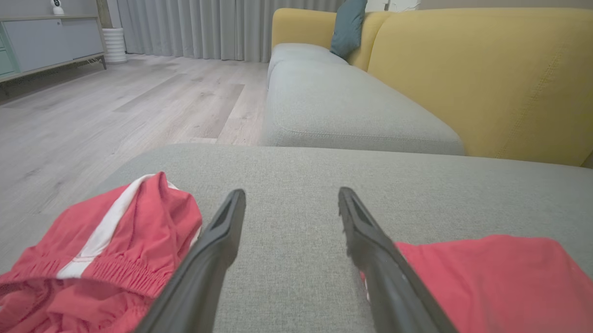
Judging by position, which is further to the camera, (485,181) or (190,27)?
(190,27)

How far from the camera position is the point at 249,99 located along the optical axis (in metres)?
1.920

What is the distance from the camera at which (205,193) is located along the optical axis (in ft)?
0.983

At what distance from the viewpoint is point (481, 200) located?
0.324 meters

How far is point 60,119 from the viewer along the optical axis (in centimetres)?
129.9

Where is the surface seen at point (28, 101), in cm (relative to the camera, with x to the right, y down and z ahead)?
(-182.4, -44.8, 149.3)

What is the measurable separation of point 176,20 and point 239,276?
394.9 centimetres

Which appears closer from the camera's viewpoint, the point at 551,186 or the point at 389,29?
the point at 551,186

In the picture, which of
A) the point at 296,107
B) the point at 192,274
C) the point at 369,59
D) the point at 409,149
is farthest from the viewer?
the point at 369,59

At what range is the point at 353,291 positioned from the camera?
20.1 cm

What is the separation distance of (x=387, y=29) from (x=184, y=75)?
1.988 m

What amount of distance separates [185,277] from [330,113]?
0.643 m

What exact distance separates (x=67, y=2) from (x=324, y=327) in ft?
11.342

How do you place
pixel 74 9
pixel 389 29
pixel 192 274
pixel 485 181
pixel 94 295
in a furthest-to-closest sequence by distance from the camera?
1. pixel 74 9
2. pixel 389 29
3. pixel 485 181
4. pixel 94 295
5. pixel 192 274

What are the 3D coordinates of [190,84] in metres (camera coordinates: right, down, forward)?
(-0.965, -0.746, 2.148)

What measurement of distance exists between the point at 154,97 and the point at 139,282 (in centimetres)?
197.3

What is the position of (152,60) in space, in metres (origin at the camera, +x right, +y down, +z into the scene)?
(-1.841, -1.356, 2.987)

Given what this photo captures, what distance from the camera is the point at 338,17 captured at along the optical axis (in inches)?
75.58

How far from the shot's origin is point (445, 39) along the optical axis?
84.9 centimetres

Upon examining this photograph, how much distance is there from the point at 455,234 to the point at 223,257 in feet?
0.917

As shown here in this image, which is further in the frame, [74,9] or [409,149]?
[74,9]

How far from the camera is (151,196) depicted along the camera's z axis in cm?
20.6

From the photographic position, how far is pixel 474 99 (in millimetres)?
695
